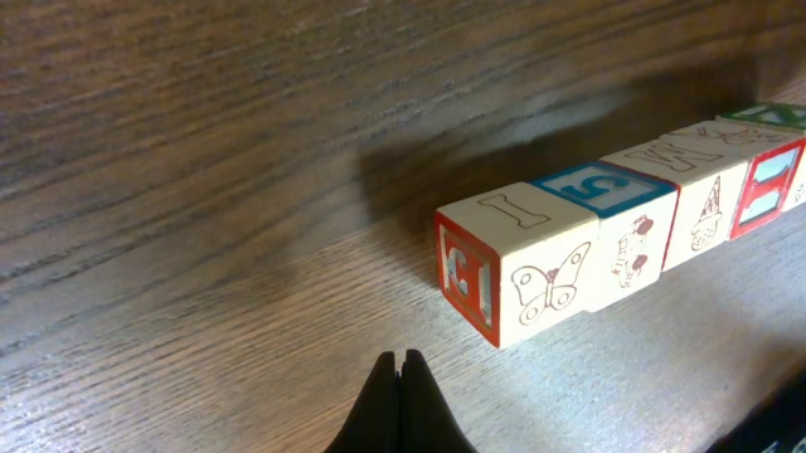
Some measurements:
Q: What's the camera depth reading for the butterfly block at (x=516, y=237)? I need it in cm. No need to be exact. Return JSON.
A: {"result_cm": 9}
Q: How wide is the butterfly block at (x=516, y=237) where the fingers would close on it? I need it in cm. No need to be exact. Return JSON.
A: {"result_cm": 4}
